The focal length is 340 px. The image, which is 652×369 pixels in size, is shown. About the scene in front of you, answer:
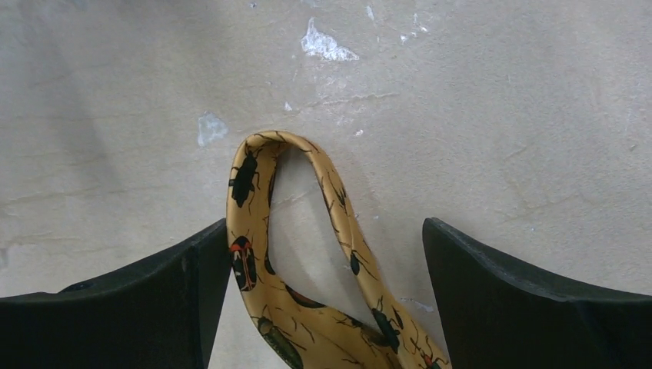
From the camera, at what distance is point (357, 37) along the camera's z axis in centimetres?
16.0

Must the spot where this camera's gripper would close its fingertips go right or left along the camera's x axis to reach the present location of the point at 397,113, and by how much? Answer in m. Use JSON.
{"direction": "right", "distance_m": 0.033}

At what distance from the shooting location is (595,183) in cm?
14.8

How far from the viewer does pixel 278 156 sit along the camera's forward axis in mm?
163

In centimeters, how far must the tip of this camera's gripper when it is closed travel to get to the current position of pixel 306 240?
2.1

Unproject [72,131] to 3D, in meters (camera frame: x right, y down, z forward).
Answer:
(-0.142, -0.032, 0.180)

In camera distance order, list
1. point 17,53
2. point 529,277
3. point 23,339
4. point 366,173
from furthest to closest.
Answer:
point 17,53 > point 366,173 > point 529,277 > point 23,339

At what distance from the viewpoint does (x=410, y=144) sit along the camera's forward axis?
158 millimetres

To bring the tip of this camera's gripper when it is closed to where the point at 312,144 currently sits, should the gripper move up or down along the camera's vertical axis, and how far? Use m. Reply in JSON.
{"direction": "up", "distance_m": 0.035}

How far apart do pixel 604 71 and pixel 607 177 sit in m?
0.047

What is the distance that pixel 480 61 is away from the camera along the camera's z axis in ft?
0.504

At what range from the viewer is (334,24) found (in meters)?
0.162

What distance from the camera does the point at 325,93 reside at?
163 mm

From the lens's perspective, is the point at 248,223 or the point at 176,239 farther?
the point at 176,239

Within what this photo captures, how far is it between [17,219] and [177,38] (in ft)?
0.448

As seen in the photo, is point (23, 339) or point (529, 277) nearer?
point (23, 339)

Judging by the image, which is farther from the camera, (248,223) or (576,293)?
(248,223)

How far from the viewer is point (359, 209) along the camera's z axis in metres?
0.162

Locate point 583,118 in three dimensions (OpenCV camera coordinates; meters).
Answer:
(0.113, -0.033, 0.149)

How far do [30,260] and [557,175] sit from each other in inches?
10.95

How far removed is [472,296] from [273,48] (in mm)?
141

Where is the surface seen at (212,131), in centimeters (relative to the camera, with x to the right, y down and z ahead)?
(-6.1, -3.0, 17.0)

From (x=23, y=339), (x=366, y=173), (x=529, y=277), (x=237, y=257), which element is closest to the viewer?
(x=23, y=339)

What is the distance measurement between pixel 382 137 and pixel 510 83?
0.063 meters

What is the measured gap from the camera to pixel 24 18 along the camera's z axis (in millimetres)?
183

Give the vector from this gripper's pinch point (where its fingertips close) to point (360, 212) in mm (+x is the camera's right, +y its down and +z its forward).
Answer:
(15, -4, 12)

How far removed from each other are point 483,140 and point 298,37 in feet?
0.333
